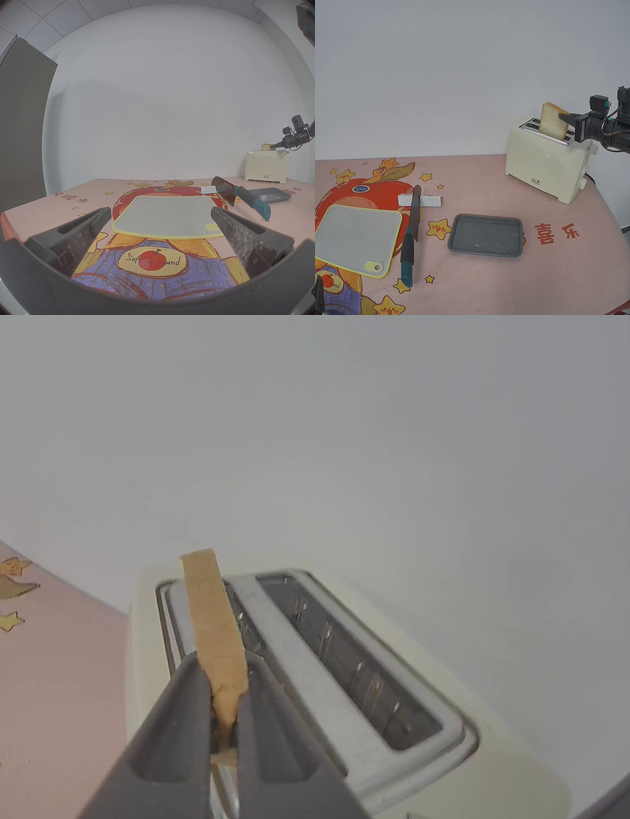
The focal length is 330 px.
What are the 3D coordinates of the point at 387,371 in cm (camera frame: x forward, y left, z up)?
(20.6, -5.7, 13.2)

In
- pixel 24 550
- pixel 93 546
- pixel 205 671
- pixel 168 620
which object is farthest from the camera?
pixel 24 550

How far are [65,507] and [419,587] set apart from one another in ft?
1.39

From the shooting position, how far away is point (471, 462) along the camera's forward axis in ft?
0.71

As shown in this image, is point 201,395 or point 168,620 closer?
point 168,620

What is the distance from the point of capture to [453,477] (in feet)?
0.73

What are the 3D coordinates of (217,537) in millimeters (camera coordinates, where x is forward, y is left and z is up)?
(287, 87, 26)

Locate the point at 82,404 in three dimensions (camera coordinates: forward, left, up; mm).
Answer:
(279, 265, 182)

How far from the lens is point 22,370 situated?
0.29m

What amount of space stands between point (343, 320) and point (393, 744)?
25.0 cm

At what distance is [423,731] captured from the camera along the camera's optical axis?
11.6 cm

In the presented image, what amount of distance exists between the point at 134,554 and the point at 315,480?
0.730ft

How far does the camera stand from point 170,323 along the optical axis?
0.732ft

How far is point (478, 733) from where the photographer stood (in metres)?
0.12

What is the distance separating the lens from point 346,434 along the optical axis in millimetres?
228

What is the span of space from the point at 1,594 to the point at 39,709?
235mm

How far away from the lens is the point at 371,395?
0.21 meters

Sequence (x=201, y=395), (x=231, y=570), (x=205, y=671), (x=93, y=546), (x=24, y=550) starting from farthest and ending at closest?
(x=24, y=550) > (x=93, y=546) > (x=201, y=395) > (x=231, y=570) > (x=205, y=671)

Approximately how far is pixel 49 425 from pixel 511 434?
1.648 ft

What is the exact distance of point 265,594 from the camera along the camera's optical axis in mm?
185

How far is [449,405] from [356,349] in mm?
76

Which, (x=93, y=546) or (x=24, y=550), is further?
(x=24, y=550)
